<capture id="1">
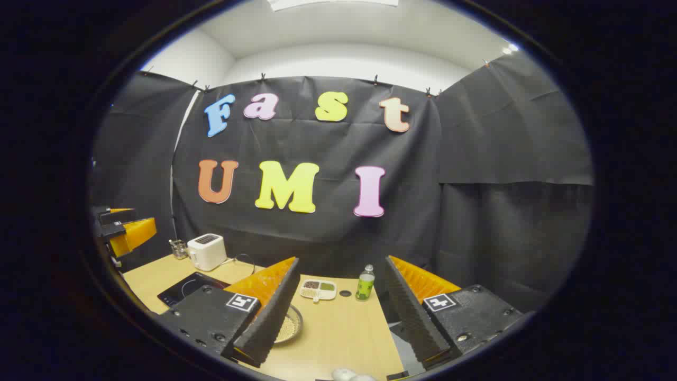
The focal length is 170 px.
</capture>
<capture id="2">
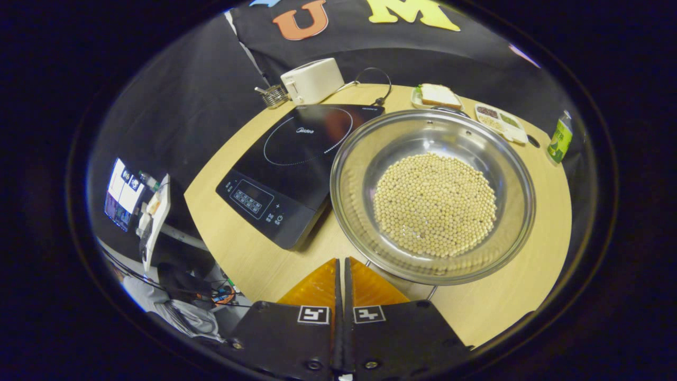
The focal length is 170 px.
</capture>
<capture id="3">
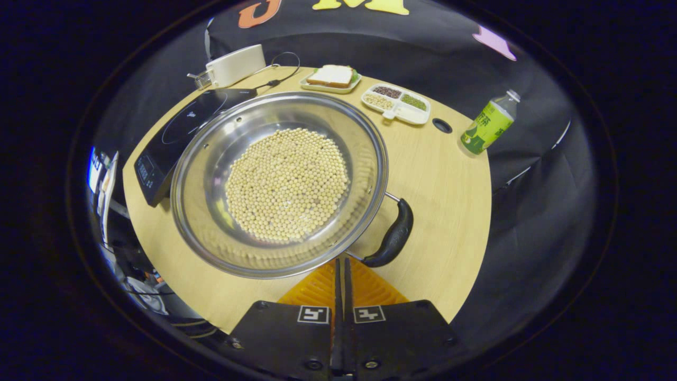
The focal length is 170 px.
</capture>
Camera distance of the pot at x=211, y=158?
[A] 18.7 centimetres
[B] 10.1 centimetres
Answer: [A]
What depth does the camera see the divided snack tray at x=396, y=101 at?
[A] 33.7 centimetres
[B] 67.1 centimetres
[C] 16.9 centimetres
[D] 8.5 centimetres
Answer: [A]
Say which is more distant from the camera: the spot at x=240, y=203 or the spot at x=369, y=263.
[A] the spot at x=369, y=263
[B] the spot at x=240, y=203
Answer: [B]
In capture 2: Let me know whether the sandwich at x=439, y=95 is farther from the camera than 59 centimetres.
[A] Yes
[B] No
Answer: [B]
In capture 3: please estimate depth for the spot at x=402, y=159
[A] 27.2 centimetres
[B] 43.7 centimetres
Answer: [A]
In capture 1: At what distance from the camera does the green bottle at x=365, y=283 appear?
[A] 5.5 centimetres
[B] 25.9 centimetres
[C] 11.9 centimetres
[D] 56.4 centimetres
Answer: [D]
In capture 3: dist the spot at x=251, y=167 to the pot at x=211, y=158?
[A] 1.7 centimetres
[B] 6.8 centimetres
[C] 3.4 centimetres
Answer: [B]
